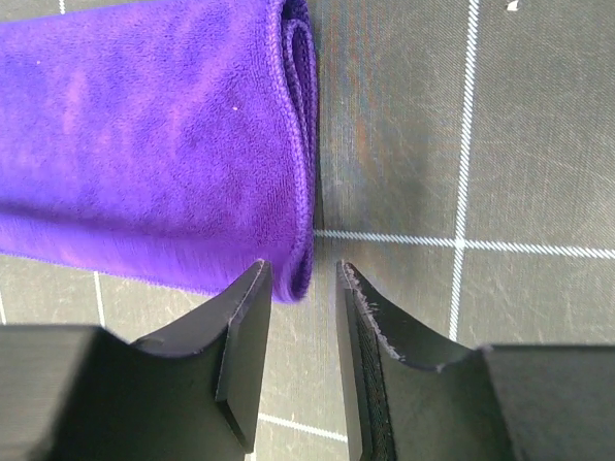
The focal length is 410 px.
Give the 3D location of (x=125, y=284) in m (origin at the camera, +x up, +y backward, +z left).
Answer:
(-0.033, -0.248, 0.112)

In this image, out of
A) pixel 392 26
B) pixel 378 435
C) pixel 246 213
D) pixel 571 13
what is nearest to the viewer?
pixel 378 435

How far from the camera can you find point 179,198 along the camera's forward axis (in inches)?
7.72

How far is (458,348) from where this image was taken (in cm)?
7.6

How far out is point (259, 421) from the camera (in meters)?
0.229

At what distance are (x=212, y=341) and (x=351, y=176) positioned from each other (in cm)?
12.0

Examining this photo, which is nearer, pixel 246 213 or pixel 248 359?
pixel 248 359

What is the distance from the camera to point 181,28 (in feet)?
0.548

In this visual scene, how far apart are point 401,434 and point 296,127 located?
4.93 inches

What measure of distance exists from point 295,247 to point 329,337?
0.055 meters

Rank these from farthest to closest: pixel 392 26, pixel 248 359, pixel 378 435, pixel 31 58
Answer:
pixel 31 58, pixel 392 26, pixel 248 359, pixel 378 435

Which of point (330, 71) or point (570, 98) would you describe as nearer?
point (570, 98)

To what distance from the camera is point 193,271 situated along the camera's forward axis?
19.3 cm

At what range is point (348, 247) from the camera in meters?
0.187

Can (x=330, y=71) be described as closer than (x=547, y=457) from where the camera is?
No

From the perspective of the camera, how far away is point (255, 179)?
0.178 m

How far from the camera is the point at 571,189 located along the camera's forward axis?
0.148 m

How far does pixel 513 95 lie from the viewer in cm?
14.9

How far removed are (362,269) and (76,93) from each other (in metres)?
0.169

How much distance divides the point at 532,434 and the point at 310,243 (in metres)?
0.149

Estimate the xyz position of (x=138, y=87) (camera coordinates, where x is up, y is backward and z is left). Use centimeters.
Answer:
(6.7, -18.6, 7.9)

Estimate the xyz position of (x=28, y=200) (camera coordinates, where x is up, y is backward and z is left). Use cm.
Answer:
(1.8, -23.8, 16.6)

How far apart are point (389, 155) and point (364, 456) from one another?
12.1cm
